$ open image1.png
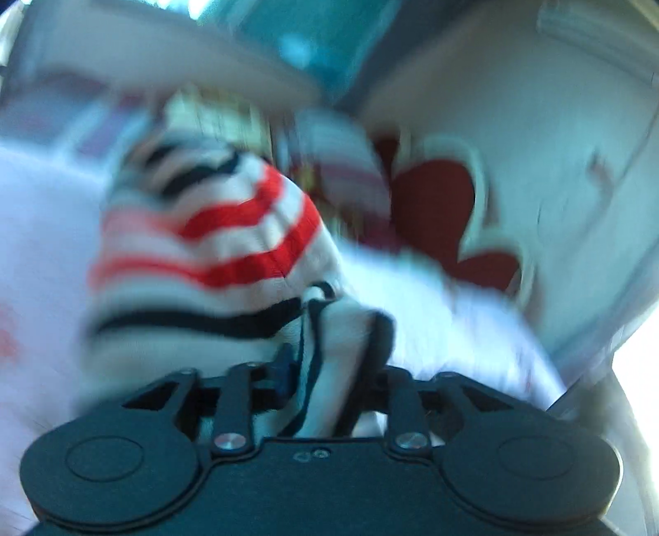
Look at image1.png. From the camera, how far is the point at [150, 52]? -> Roughly 1.01 meters.
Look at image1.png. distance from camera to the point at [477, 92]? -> Roughly 1.33 meters.
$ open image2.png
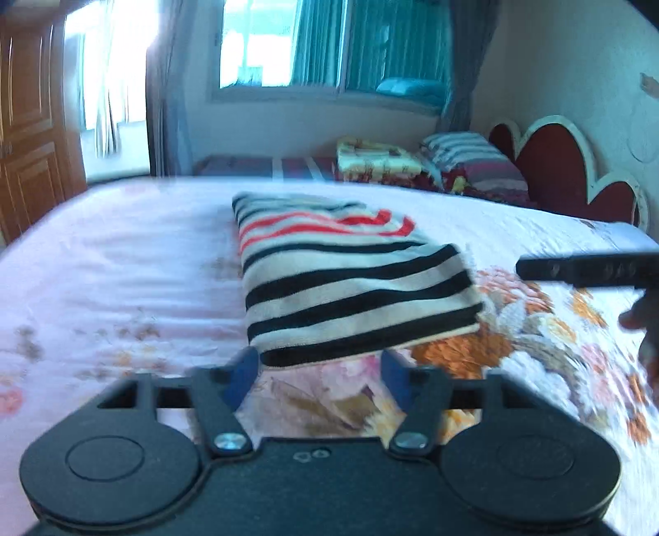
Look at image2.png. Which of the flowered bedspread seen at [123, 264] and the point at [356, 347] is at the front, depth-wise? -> The point at [356, 347].
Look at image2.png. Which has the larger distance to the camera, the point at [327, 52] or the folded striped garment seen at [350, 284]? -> The point at [327, 52].
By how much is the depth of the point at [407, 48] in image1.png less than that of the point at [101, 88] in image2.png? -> 0.81 meters.
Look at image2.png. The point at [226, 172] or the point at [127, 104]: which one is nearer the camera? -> The point at [226, 172].
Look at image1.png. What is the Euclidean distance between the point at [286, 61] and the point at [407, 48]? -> Roughly 0.73 meters.
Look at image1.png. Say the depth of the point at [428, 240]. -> Roughly 1.42 meters.
